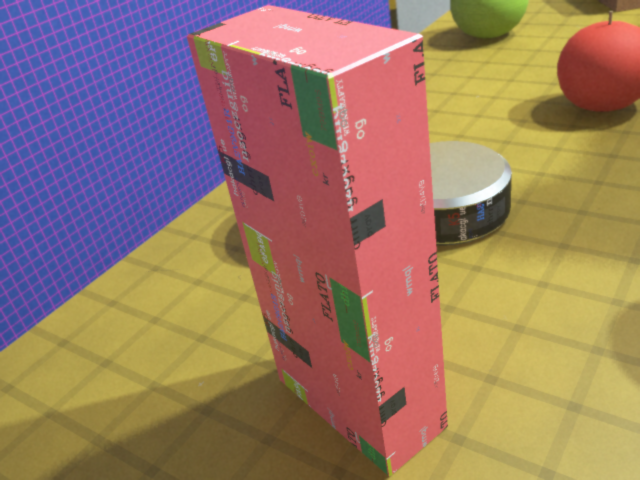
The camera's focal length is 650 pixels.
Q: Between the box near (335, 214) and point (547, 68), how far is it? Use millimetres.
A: 487 mm
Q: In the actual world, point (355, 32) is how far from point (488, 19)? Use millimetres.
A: 521 mm
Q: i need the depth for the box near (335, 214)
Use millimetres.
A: 212 mm
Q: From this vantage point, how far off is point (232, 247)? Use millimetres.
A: 450 mm
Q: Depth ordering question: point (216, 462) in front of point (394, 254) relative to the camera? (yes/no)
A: no
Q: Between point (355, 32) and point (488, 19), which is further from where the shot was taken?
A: point (488, 19)
